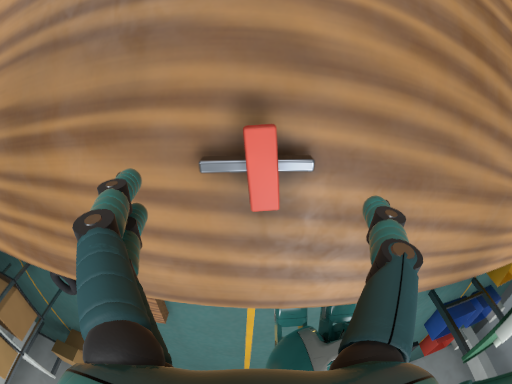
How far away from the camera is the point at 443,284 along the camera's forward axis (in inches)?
12.12

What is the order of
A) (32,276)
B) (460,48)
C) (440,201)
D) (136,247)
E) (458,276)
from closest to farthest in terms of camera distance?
(136,247), (460,48), (440,201), (458,276), (32,276)

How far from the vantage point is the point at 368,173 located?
0.209 metres

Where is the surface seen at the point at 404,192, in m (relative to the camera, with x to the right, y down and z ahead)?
(0.167, 0.001, 0.219)

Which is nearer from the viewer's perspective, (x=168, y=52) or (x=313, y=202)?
(x=168, y=52)

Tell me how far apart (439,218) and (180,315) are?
197.2 centimetres

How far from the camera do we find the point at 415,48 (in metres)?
0.150

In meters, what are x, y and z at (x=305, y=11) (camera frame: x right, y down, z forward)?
(0.041, -0.150, 0.144)

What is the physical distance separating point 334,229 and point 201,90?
193 mm

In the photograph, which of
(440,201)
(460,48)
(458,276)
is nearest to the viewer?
(460,48)

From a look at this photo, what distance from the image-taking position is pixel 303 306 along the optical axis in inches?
11.78

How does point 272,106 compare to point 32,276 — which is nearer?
point 272,106

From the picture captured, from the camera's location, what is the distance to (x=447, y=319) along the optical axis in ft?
4.333

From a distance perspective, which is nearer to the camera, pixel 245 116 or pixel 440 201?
pixel 245 116

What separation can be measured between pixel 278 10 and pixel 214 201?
18.5cm

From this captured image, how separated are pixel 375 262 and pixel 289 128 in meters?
0.139

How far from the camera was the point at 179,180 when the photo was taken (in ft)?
0.690

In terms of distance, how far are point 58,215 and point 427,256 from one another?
1.767 feet

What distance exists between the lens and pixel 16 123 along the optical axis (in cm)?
16.9

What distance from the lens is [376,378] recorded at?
0.027 metres

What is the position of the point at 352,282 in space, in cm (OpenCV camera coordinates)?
(13.4, 12.6, 27.9)

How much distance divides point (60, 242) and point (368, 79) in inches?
17.50

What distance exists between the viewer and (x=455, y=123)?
0.593ft
